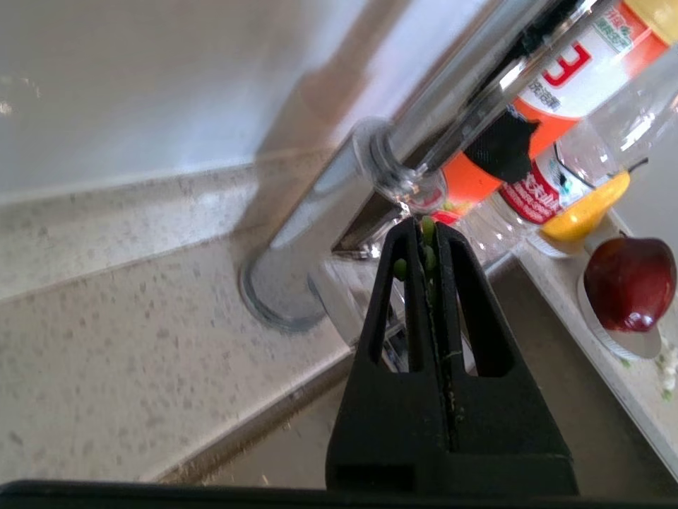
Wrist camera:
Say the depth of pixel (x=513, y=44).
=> About 0.131 m
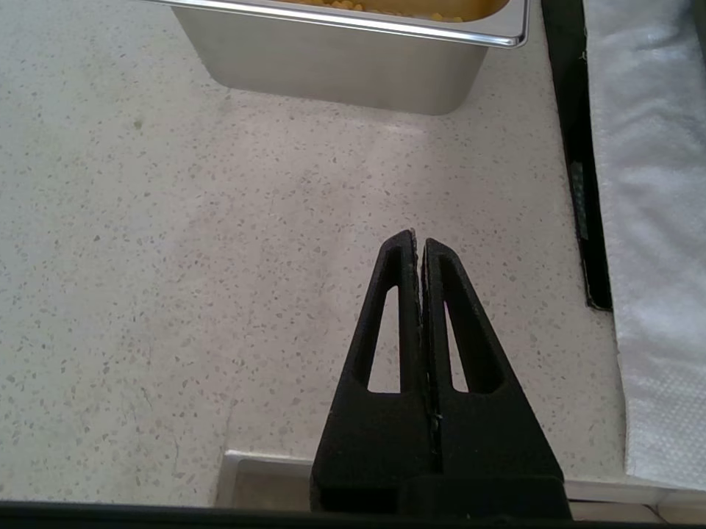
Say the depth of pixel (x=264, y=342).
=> About 0.304 m
